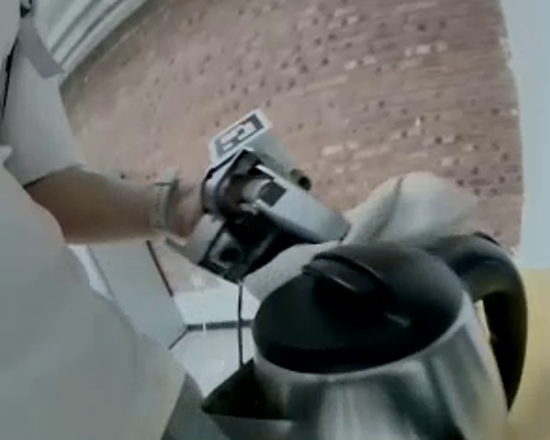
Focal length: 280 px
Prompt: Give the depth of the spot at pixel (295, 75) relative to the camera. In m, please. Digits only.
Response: 1.62

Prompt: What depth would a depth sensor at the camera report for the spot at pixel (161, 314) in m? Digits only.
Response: 2.18

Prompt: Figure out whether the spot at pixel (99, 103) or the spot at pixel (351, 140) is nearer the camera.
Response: spot at pixel (351, 140)

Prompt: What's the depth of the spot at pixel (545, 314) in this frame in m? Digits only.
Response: 0.30

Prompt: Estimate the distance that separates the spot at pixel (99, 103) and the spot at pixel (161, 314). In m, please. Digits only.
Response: 1.77

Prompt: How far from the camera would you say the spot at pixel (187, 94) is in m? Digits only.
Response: 1.91

